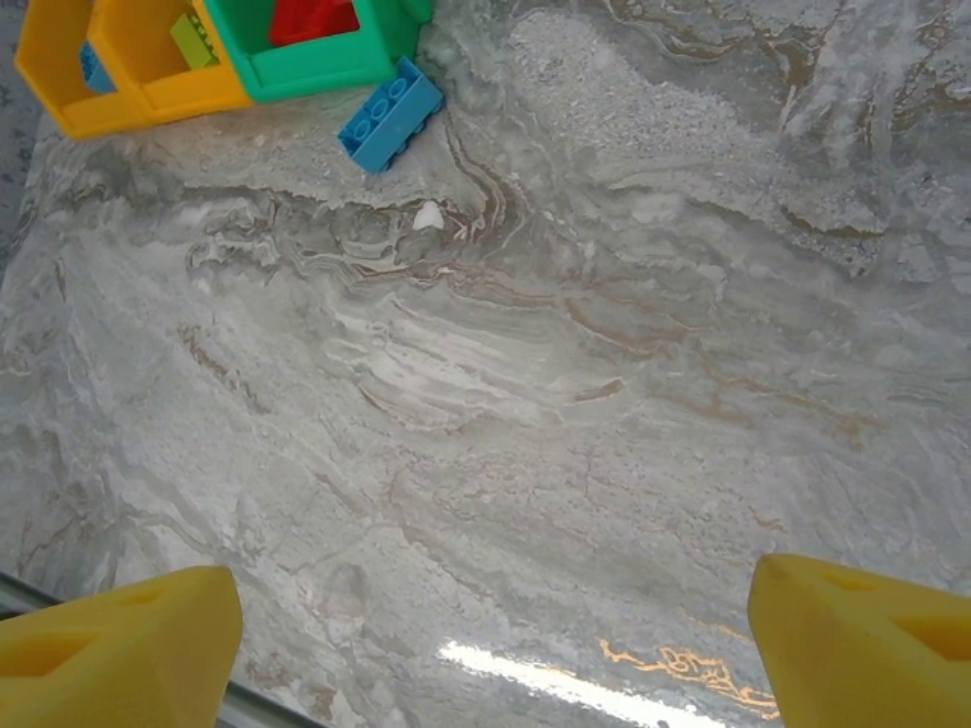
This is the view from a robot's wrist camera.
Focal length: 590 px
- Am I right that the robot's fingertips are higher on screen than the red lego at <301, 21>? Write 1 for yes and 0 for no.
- 0
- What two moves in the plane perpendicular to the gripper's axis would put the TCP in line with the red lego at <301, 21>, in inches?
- 4.8 in to the left, 4.4 in up
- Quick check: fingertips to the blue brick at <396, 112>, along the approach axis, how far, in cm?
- 29.8 cm
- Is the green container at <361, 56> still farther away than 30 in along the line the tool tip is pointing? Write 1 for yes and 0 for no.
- 0
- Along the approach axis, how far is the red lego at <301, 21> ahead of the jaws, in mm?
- 377 mm
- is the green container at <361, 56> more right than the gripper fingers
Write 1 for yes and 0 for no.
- 0
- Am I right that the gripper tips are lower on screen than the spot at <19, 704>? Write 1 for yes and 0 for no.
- 0
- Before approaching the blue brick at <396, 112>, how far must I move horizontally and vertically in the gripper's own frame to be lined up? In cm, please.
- 5.2 cm to the left, 5.8 cm up
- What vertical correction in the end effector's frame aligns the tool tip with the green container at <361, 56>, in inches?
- 3.5 in up
